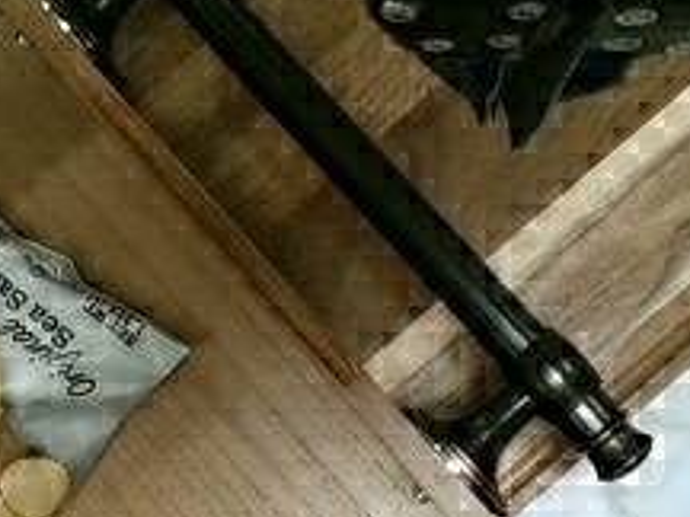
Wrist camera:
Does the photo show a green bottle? no
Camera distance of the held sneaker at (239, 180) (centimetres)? no held sneaker visible
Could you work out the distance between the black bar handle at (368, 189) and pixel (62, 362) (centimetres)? approx. 13.4cm
